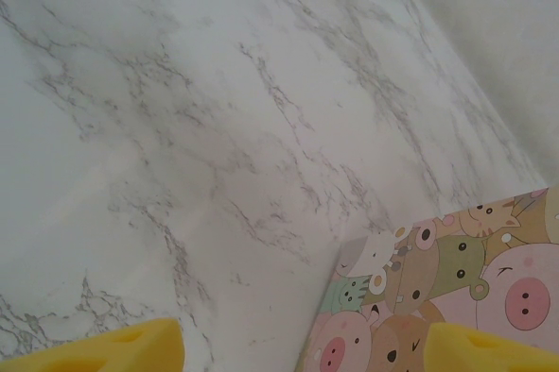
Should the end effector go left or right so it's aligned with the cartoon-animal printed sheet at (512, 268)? Right.
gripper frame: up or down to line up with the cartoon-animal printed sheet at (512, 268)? Down.
